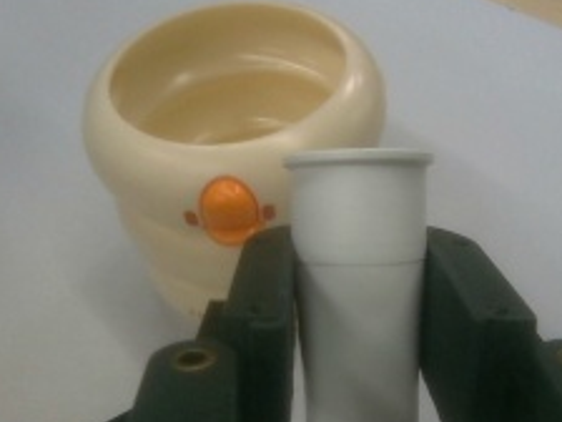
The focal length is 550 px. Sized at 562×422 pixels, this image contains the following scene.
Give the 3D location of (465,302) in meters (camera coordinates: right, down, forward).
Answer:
(0.025, 0.012, 0.072)

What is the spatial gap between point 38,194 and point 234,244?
0.177 meters

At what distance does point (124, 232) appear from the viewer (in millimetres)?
274

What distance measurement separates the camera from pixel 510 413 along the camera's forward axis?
0.228 ft

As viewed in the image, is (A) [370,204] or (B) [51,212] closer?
(A) [370,204]

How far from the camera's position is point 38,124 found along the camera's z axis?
1.098 feet

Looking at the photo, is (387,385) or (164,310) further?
(164,310)

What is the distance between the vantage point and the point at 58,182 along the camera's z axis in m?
0.301

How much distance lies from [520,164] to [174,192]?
7.80 inches

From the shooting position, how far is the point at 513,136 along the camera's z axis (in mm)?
295

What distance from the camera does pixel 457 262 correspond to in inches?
3.25

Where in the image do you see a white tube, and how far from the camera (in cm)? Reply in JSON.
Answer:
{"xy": [360, 310], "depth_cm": 8.4}

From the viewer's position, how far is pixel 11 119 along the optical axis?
0.339m

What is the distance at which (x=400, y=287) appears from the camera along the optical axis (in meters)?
0.085

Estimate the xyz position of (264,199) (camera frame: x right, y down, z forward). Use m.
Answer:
(-0.004, -0.003, 0.157)

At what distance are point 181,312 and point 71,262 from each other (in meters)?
0.069

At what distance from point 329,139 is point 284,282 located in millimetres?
89

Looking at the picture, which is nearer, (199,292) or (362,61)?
(362,61)
